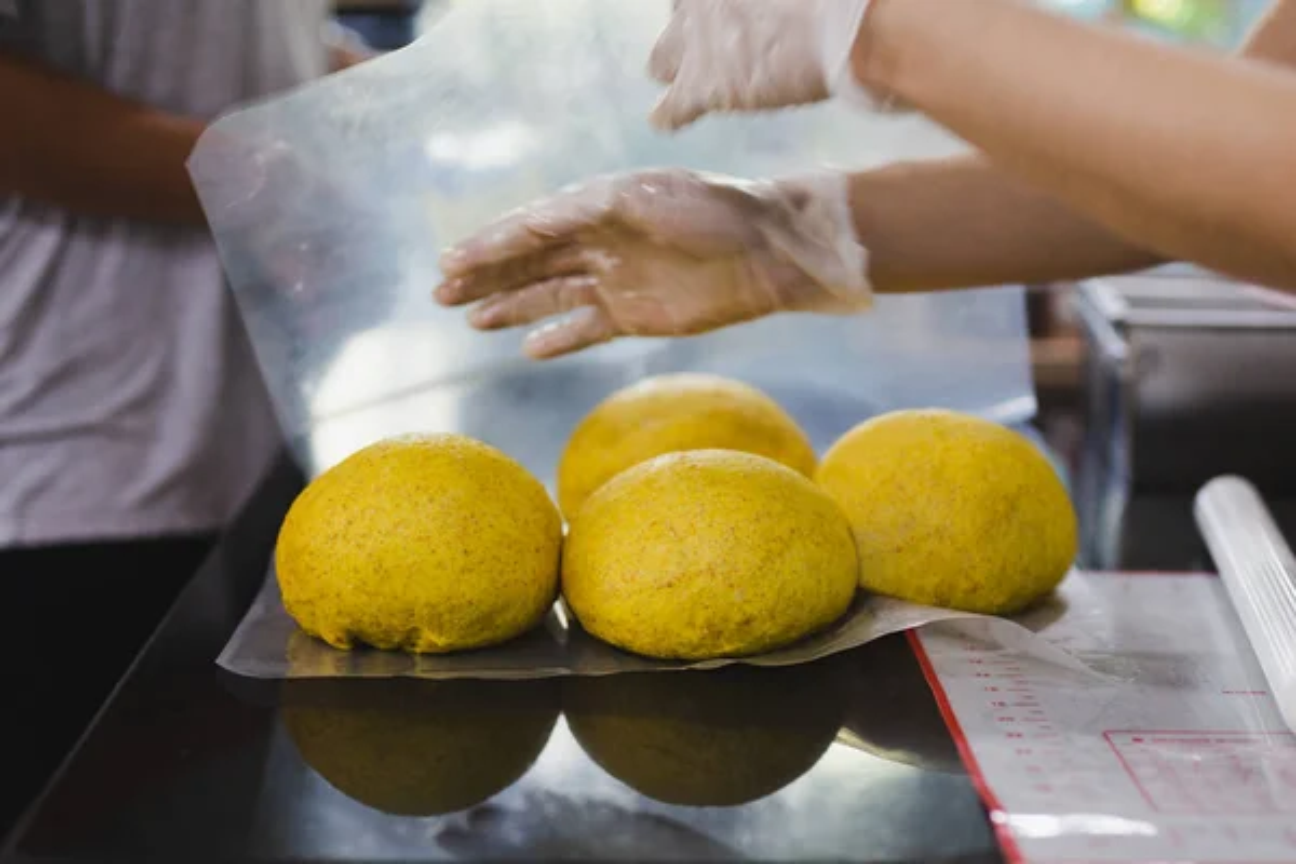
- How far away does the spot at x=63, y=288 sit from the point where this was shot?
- About 1.135 m.
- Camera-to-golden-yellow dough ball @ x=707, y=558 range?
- About 0.848 m.
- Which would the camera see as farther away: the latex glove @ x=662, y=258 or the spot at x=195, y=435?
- The spot at x=195, y=435.
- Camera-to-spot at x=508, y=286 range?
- About 1.029 m.
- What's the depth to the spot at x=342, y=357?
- About 1.138 m.
